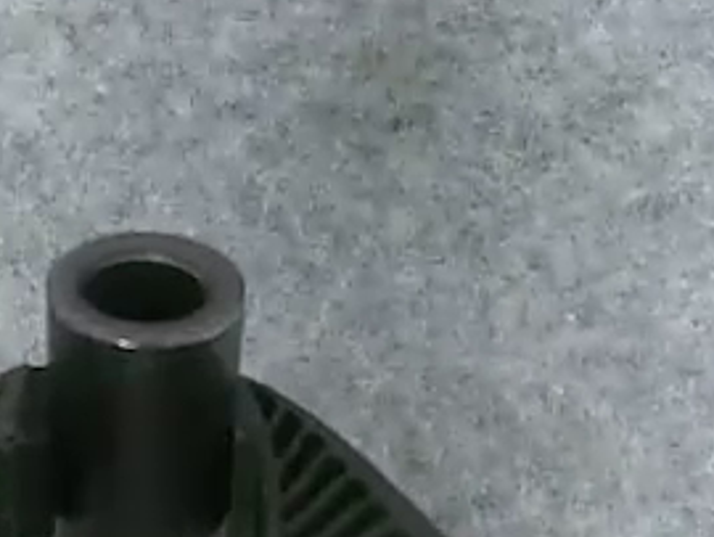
(1) Work out how far point (514, 445) is from the camera's viewpoint.
Options: 27.7 cm | 44.5 cm
Solution: 27.7 cm
(2) Tell me the distance from the viewpoint to point (633, 257).
Options: 10.5 cm | 17.3 cm | 28.7 cm
Solution: 28.7 cm
(3) Checking: how far is point (432, 17) from my camera right now?
Options: 50.0 cm | 28.9 cm
Solution: 28.9 cm
(4) what's the real distance point (194, 78) to point (448, 99)
Options: 9.5 cm | 6.1 cm
Solution: 6.1 cm
(5) depth from camera for point (448, 99)
Options: 10.1 cm | 28.6 cm | 48.1 cm | 17.0 cm
Solution: 28.6 cm
(6) What's the camera depth reading for point (1, 62)?
Options: 27.2 cm | 14.6 cm
Solution: 27.2 cm
(7) depth of point (575, 101)
Options: 29.1 cm | 43.3 cm
Solution: 29.1 cm
(8) Give the 3D distance separating point (514, 445) and point (575, 101).
Options: 4.7 cm | 14.4 cm | 8.2 cm | 25.4 cm
Solution: 8.2 cm
